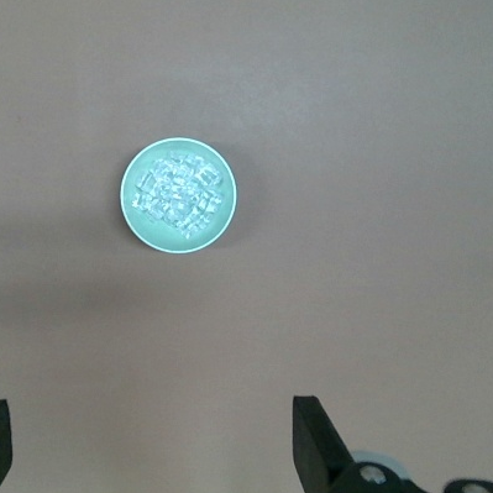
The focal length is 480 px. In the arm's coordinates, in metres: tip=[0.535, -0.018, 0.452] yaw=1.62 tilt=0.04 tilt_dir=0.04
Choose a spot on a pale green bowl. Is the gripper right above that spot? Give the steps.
Pale green bowl: pixel (153, 232)
Going straight down, the gripper lands at: (171, 226)
Offset right in the image ~ -0.020 m
Offset up in the image ~ -0.006 m
Image right, in the arm's axes = (cos(yaw), sin(yaw)) = (cos(1.62), sin(1.62)) = (-0.049, 0.999)
Image up, in the arm's axes = (-sin(yaw), cos(yaw)) = (-0.999, -0.049)
Move = offset right * image right + offset up * image up = -0.020 * (-0.049, 0.999) + (-0.006) * (-0.999, -0.049) = (0.007, -0.020) m
Goal = tip + move = (0.535, -0.018) + (0.007, -0.020) = (0.542, -0.038) m
Length of the move = sqrt(0.007**2 + (-0.020)**2) = 0.021 m
Lined up (within 0.02 m)? 0.021 >= 0.02, so no
